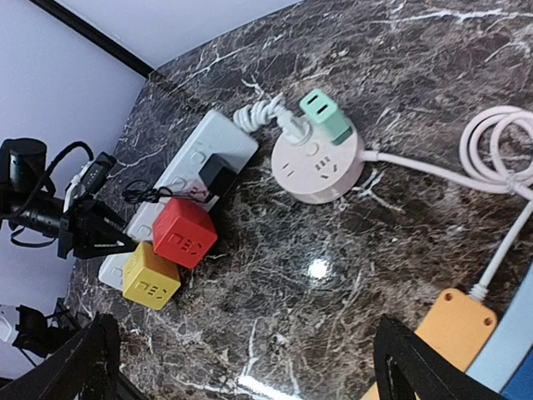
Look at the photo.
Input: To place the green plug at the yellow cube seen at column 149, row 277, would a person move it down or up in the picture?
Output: down
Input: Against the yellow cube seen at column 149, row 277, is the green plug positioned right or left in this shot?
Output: right
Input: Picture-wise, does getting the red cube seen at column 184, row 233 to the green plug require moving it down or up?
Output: up
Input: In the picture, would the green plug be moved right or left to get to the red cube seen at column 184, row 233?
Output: left
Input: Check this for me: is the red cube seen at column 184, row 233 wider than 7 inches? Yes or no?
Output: no
